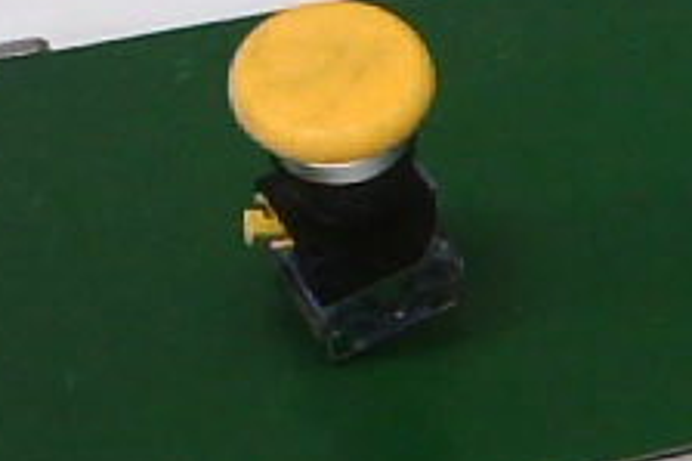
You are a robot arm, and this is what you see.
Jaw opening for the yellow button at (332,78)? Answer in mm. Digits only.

38

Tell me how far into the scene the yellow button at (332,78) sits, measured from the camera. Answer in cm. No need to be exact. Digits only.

28

